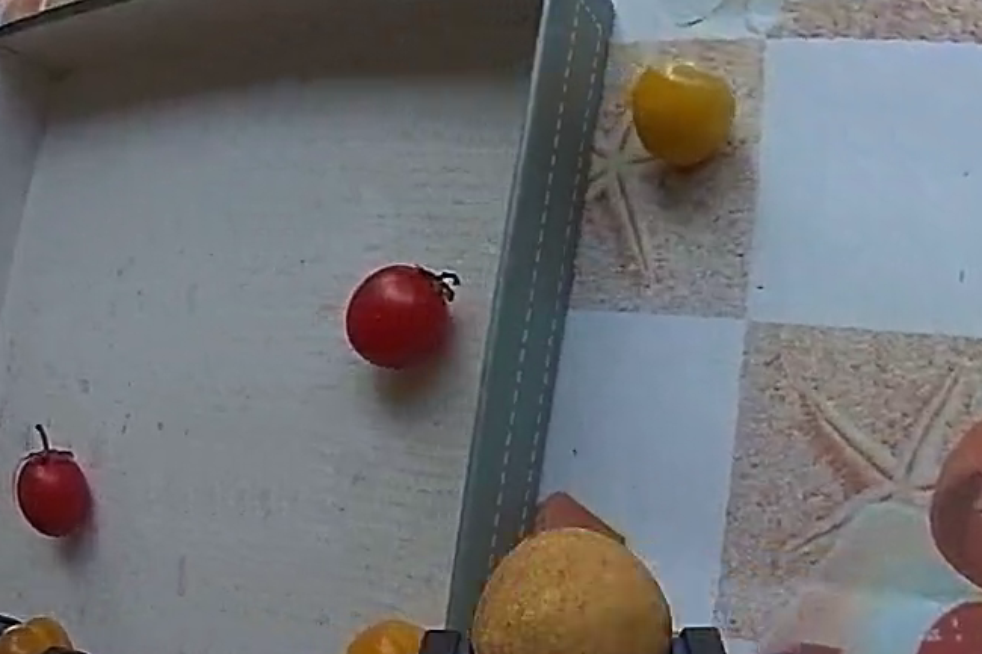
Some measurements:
First claim: the small yellow tomato at x=683, y=107 is not nearer the camera than the tan round fruit at x=574, y=620. Second claim: the tan round fruit at x=574, y=620 is not nearer the camera than the small yellow tomato at x=683, y=107. Which is accurate, the second claim or the first claim?
The first claim.
Would the NumPy slice img[:, img.shape[1] // 2:] include the small yellow tomato at x=683, y=107?
Yes.
